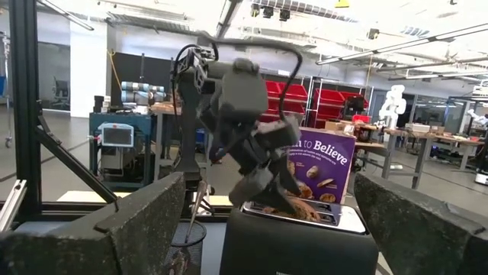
What distance is the box @ <321, 153> from the robot's fingertips, in cm? Roughly is fine. Digits only. 41
